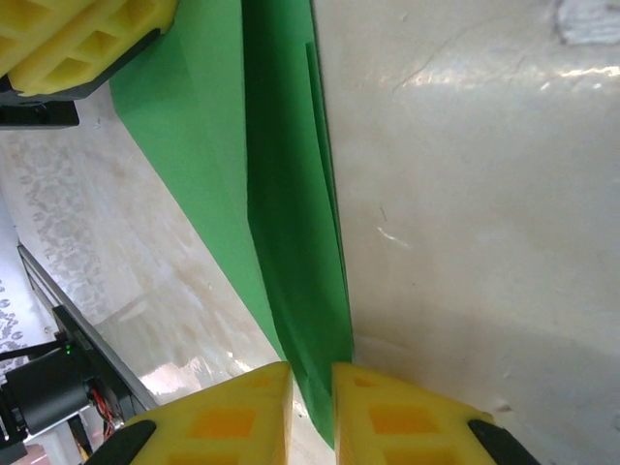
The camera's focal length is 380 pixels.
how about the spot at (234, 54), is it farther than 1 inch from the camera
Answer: Yes
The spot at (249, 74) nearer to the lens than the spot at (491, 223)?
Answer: No
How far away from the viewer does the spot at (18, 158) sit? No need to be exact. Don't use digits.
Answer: Thirteen inches
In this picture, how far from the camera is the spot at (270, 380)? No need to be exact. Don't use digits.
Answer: Three inches
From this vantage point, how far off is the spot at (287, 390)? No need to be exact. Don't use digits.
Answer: Three inches
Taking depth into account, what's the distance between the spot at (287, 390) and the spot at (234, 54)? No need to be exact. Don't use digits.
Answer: Three inches
